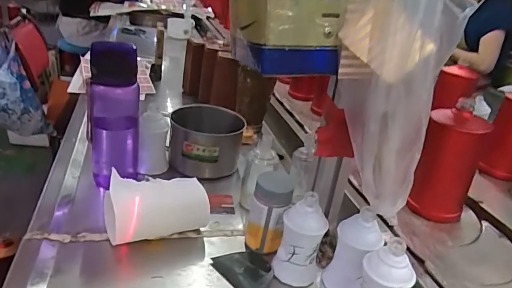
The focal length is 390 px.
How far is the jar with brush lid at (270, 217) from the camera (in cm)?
54.0
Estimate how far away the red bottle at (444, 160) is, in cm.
61.6
